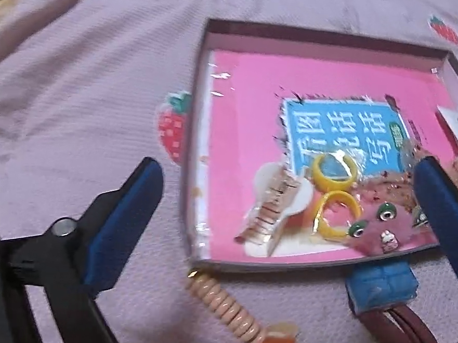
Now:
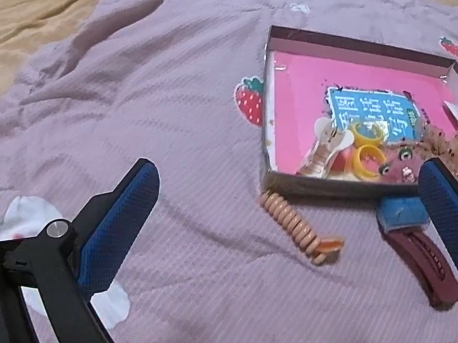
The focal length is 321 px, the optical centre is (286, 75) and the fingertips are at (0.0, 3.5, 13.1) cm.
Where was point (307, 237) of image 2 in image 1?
[249, 331]
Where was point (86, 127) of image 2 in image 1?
out of view
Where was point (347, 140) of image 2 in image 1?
[303, 195]
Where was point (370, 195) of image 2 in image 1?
[338, 264]
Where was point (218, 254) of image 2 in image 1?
out of view
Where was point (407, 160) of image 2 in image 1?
[388, 221]
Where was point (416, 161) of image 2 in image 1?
[402, 220]
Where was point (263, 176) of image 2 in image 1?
[185, 252]
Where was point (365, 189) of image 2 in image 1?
[330, 264]
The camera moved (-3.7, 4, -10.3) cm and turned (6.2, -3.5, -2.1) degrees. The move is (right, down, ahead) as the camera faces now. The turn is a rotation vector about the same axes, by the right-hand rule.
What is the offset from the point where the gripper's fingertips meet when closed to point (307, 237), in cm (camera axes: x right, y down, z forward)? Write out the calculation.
Match in image 1: (249, 331)
Lens distortion: too large to triangulate
Depth ≈ 23.2 cm
Right of the camera ≈ 1.6 cm
Down from the camera ≈ 12.9 cm
Offset = (right, down, depth) - fingertips = (1.6, 12.9, 23.2) - (0.0, 3.5, 13.1) = (1.6, 9.4, 10.1) cm
Between the fingers? no
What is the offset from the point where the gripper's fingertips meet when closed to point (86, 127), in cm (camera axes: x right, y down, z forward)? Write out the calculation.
Match in image 1: out of view, so can't triangulate
Depth ≈ 27.2 cm
Right of the camera ≈ -20.0 cm
Down from the camera ≈ 5.2 cm
Offset = (right, down, depth) - fingertips = (-20.0, 5.2, 27.2) - (0.0, 3.5, 13.1) = (-20.0, 1.7, 14.1) cm
Between the fingers? no
